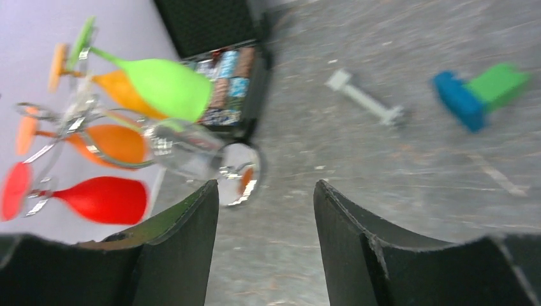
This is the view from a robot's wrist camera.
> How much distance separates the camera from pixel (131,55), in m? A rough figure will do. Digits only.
0.76
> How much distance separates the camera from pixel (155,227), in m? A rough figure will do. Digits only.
0.08
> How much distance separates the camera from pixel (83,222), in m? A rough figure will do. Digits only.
0.74
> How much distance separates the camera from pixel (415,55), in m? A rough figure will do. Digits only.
0.42
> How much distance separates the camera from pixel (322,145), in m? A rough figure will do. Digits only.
0.48
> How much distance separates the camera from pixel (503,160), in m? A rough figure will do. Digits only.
0.32
